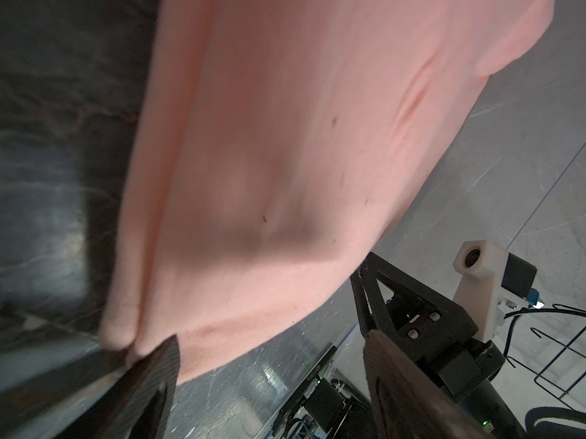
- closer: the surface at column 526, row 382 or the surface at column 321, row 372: the surface at column 321, row 372
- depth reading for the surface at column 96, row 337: 0.069 m
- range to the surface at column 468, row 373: 0.170 m
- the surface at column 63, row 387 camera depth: 0.068 m
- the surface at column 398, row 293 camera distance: 0.208 m
